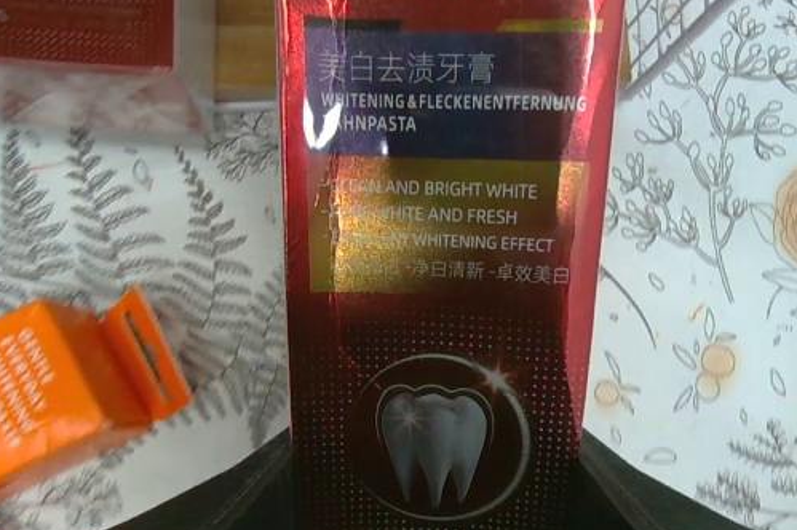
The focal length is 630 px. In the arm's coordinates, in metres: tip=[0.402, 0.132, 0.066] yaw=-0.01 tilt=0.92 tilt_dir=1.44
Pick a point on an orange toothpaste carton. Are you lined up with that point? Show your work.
Orange toothpaste carton: pixel (51, 385)
Spot straight below the gripper: (435, 432)
Gap right in the picture ≈ -0.094 m
Gap up in the picture ≈ 0.010 m
Picture right, in the arm's axes = (cos(yaw), sin(yaw)) = (cos(-0.01), sin(-0.01)) = (1.000, -0.010)
Picture up, in the arm's axes = (-sin(yaw), cos(yaw)) = (0.010, 1.000)
Move = gap right · picture right + gap up · picture up = -0.094 · (1.000, -0.010) + 0.010 · (0.010, 1.000) = (-0.094, 0.011) m
New position = tip + move = (0.402, 0.132) + (-0.094, 0.011) = (0.308, 0.143) m
Distance to move = √((-0.094)² + 0.011²) = 0.095 m
Lined up (within 0.02 m)? 0.095 ≥ 0.02, so no
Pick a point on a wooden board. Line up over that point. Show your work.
Wooden board: pixel (246, 50)
Spot straight below the gripper: (435, 432)
Gap right in the picture ≈ -0.051 m
Gap up in the picture ≈ 0.107 m
Picture right, in the arm's axes = (cos(yaw), sin(yaw)) = (cos(-0.01), sin(-0.01)) = (1.000, -0.010)
Picture up, in the arm's axes = (-sin(yaw), cos(yaw)) = (0.010, 1.000)
Move = gap right · picture right + gap up · picture up = -0.051 · (1.000, -0.010) + 0.107 · (0.010, 1.000) = (-0.050, 0.108) m
New position = tip + move = (0.402, 0.132) + (-0.050, 0.108) = (0.352, 0.240) m
Distance to move = √((-0.050)² + 0.108²) = 0.119 m
Already lined up (within 0.02 m)? 0.119 ≥ 0.02, so no
